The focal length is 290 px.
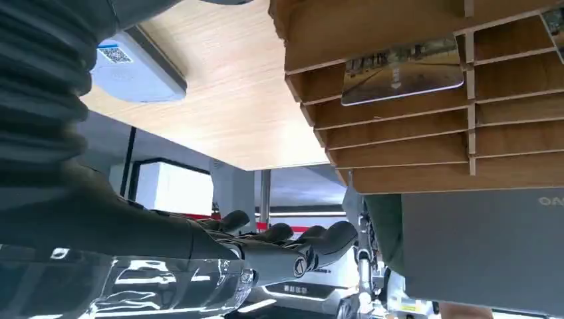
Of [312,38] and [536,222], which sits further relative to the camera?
[536,222]

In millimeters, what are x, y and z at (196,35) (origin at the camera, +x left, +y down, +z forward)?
(84, -124, 279)

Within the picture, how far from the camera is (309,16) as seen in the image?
18.5 centimetres

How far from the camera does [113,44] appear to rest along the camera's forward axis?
0.837 ft

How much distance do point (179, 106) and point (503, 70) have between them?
0.381 metres

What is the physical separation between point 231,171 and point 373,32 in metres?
1.463

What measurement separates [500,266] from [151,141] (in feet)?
10.339

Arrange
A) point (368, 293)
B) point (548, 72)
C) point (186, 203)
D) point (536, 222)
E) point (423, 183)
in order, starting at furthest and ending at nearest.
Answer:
point (186, 203) → point (368, 293) → point (536, 222) → point (423, 183) → point (548, 72)

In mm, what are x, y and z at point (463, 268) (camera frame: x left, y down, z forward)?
(-205, 120, 321)

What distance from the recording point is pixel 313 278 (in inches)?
300.01

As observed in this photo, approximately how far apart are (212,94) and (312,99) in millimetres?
226

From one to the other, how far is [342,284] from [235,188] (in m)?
6.598

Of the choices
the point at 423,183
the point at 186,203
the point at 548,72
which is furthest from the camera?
the point at 186,203

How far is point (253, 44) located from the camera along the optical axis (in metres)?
0.292

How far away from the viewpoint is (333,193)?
6008mm

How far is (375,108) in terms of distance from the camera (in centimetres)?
20.1

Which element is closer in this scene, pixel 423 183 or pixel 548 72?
pixel 548 72

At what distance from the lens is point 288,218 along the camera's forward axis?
7.985m

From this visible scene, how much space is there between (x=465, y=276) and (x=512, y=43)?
0.883 feet

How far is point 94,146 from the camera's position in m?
3.213

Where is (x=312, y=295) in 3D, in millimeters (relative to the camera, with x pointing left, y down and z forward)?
(-785, 3501, 7517)

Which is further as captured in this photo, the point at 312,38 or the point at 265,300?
the point at 265,300

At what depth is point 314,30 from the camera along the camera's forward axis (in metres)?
0.179
